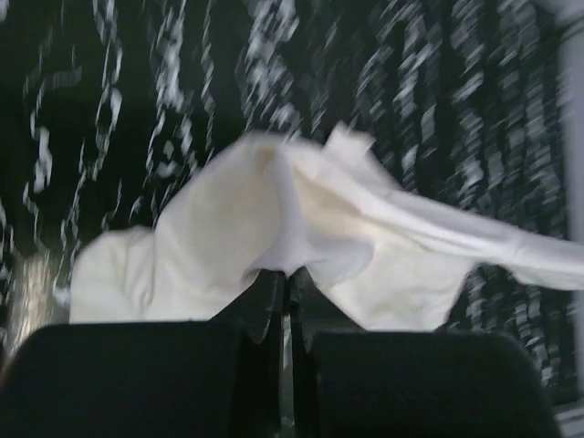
1. I'd like the distance from the camera to the point at <49, 272>. Tell me briefly.
Its depth is about 12.4 inches.
2. What distance separates the point at <415, 80> from the camera? Tell me briefly.
It's roughly 20.1 inches from the lens.
3. At what distance from the camera does the point at <451, 16> appear? Tell me briefly.
About 21.7 inches from the camera.
4. From the camera's point of view, which is nearer: the point at <319, 314> or the point at <562, 37>? Tell me briefly.
The point at <319, 314>, I think.
